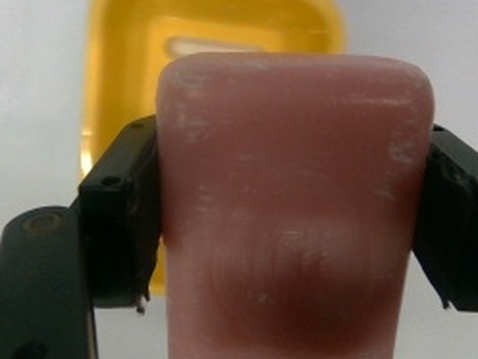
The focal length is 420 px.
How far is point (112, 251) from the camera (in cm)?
6.7
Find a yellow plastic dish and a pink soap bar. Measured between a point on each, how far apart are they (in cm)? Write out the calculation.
Yellow plastic dish: pixel (174, 8), depth ≈ 16.7 cm
Pink soap bar: pixel (293, 132), depth ≈ 6.4 cm
Offset across the image ≈ 5.9 cm
Depth offset = 16.7 − 6.4 = 10.3 cm
Straight-line distance = √(offset across the image² + depth offset²) = √(5.9² + 10.3²) = 11.9 cm
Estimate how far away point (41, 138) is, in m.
0.19
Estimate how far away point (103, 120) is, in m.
0.16
